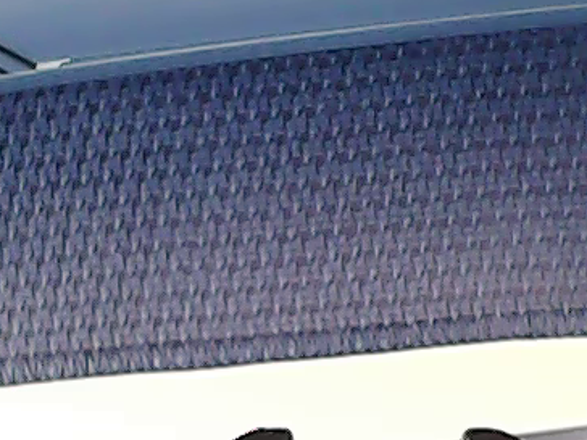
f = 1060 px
the spot at pixel (47, 132) depth estimate (centimetres) = 37.7
the spot at pixel (345, 166) depth value (centimetres) = 36.9
distance from camera to the spot at pixel (257, 108) (centimetres) = 37.1
